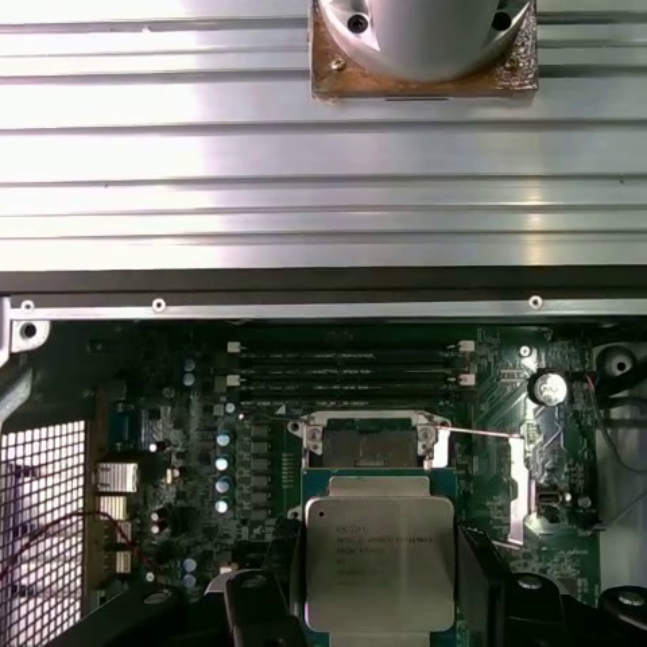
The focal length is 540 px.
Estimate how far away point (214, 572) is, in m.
0.331
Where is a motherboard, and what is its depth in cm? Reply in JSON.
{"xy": [247, 425], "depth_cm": 33.8}
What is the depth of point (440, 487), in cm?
16.2
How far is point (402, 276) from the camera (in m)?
0.194
